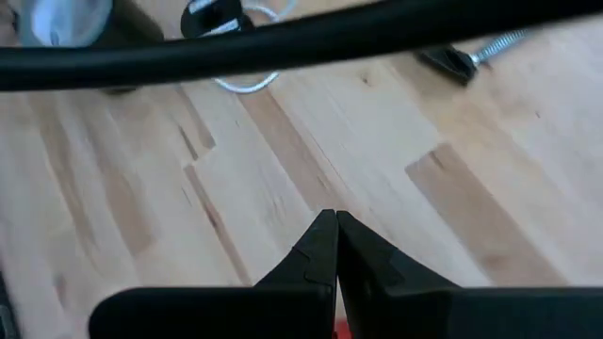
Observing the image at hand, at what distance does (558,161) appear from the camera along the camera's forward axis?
24.2cm

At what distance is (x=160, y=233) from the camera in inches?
11.72

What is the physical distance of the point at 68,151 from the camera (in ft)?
1.12

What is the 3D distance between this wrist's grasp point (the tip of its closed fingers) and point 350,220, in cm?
1.4

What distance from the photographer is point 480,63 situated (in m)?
0.27

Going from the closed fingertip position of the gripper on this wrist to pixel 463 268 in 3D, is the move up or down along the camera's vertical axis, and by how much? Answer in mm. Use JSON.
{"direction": "down", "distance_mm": 60}

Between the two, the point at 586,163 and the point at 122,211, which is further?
the point at 122,211

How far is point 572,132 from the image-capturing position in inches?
9.61

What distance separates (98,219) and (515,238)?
0.39 metres

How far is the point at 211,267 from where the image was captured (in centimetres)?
28.0

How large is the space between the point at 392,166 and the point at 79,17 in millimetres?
331

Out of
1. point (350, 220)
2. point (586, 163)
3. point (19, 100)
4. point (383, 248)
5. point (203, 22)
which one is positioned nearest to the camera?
point (383, 248)

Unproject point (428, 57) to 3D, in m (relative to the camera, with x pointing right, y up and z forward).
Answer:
(0.111, 0.103, 0.278)

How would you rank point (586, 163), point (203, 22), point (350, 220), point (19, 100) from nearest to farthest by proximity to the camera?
1. point (350, 220)
2. point (586, 163)
3. point (203, 22)
4. point (19, 100)

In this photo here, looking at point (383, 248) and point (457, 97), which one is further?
point (457, 97)

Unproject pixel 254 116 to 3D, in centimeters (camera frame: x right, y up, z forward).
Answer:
(-5.2, 5.4, 30.2)

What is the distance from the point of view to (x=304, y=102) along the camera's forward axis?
29.4cm

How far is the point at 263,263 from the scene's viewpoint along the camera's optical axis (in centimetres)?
27.1

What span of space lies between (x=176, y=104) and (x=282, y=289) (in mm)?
330

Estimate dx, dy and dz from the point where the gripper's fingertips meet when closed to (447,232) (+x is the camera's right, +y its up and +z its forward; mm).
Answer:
(103, -32, 138)

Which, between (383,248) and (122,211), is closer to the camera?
(383,248)

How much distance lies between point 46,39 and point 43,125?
0.12m

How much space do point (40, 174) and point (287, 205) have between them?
295 mm

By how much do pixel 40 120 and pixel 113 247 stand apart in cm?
19.2

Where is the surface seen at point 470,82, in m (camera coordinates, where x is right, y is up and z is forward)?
(0.144, 0.078, 0.266)

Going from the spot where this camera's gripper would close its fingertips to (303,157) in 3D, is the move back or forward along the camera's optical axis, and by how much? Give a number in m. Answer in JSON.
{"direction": "forward", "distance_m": 0.174}

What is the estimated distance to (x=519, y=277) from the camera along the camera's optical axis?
23.1 cm
